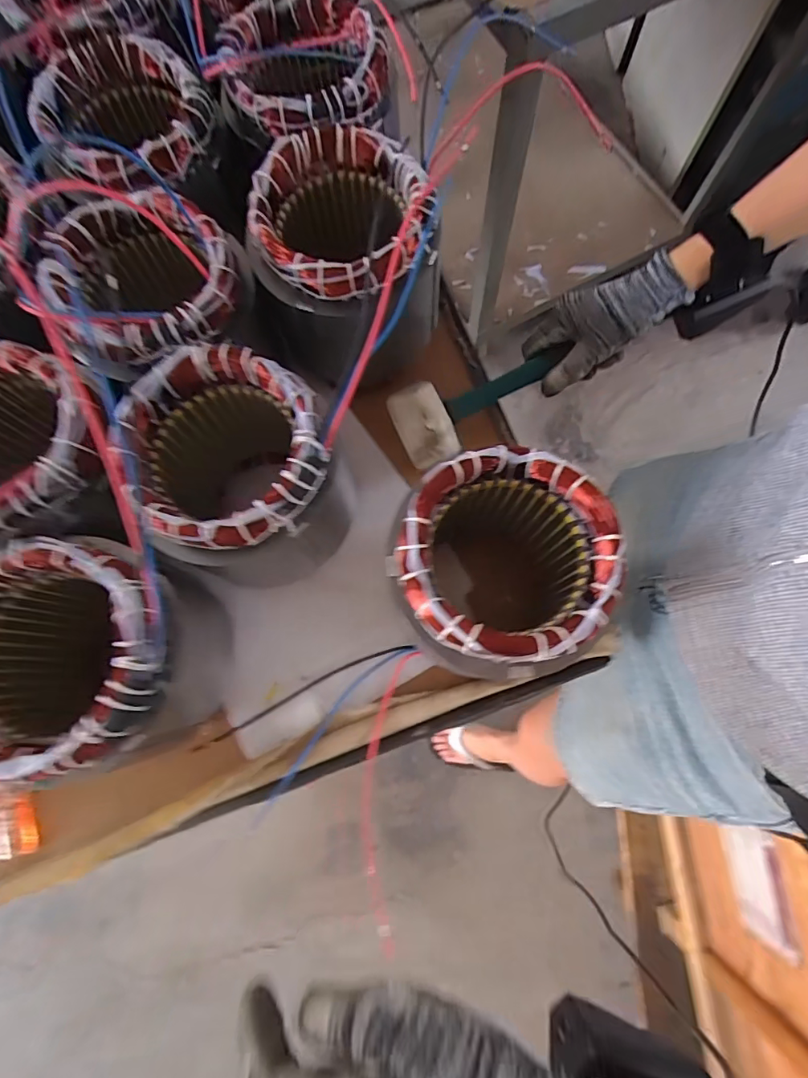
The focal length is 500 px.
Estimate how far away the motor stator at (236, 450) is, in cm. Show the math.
Endpoints: (238, 345), (238, 585)
True size ≈ 19.1 cm
Size in pixels = 585 - 345 = 240 px
Distance from the camera = focal length * true size / size in pixels = 500 * 19.1 / 240 = 39.8 cm
